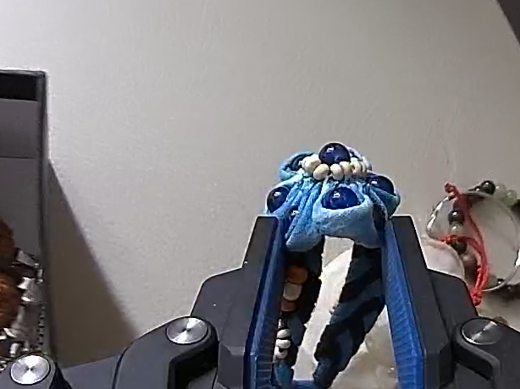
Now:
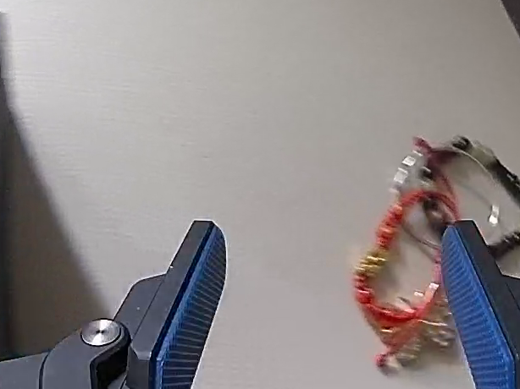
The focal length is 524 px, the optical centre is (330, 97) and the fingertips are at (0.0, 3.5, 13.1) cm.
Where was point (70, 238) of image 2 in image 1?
[110, 292]
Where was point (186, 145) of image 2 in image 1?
[218, 196]
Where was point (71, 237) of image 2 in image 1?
[111, 291]
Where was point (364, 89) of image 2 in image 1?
[392, 134]
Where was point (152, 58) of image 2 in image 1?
[180, 106]
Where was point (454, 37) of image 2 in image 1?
[475, 79]
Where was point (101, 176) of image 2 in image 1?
[134, 228]
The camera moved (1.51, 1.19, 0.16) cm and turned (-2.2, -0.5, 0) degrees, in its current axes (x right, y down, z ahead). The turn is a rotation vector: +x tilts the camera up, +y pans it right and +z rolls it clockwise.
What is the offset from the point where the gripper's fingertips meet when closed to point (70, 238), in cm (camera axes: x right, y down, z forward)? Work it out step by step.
Match in image 1: (110, 292)
Lens distortion: too large to triangulate
Depth ≈ 16.3 cm
Right of the camera ≈ -9.1 cm
Down from the camera ≈ 5.0 cm
Offset = (right, down, depth) - fingertips = (-9.1, 5.0, 16.3) - (0.0, 3.5, 13.1) = (-9.1, 1.5, 3.2) cm
Between the fingers? no
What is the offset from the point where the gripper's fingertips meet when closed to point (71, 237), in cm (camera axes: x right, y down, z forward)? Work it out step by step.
Match in image 1: (111, 291)
Lens distortion: too large to triangulate
Depth ≈ 16.3 cm
Right of the camera ≈ -9.1 cm
Down from the camera ≈ 4.9 cm
Offset = (right, down, depth) - fingertips = (-9.1, 4.9, 16.3) - (0.0, 3.5, 13.1) = (-9.1, 1.4, 3.2) cm
Between the fingers? no
